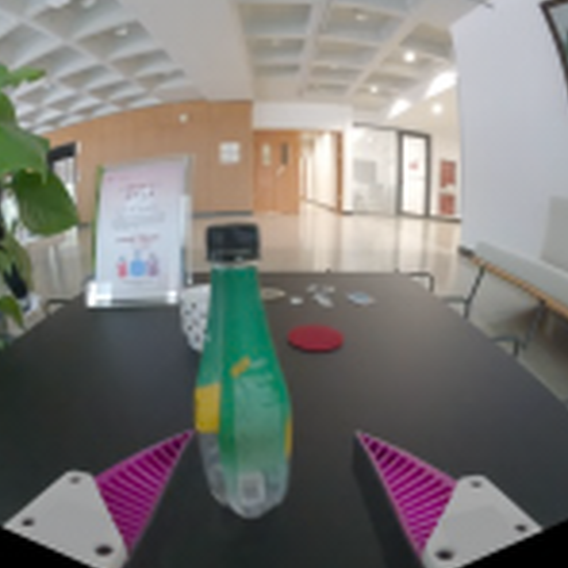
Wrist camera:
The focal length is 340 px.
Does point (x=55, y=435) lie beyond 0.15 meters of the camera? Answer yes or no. yes
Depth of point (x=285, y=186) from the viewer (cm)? 755.7 centimeters.
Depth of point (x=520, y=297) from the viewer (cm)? Around 209.5 centimeters.
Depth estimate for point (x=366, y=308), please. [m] Around 0.668 meters.
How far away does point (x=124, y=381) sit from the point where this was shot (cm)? It's 38.9 centimeters away.
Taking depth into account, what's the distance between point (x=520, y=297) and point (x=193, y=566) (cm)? Looks like 269.1 centimeters.
